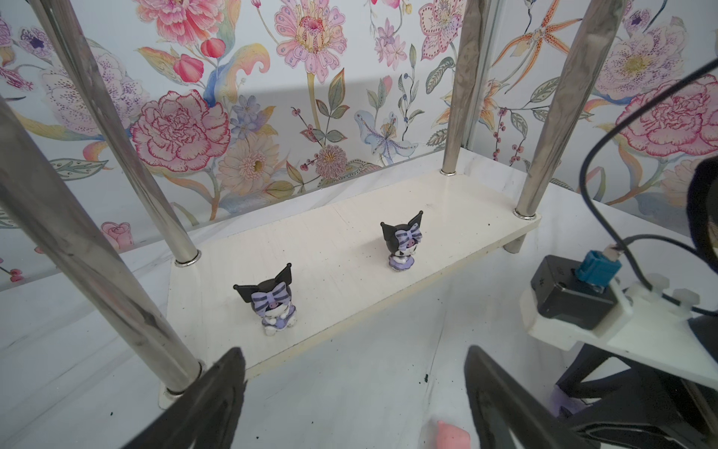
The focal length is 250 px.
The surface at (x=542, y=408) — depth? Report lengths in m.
About 0.065 metres.
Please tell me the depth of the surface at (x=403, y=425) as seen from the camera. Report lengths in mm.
Somewhere near 241 millimetres.
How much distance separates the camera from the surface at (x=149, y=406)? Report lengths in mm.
The camera is 259 millimetres from the surface at (x=149, y=406).
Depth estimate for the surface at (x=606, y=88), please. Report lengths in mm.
523 millimetres from the camera.
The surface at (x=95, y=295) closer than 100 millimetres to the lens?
nope
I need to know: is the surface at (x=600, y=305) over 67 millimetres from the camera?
yep
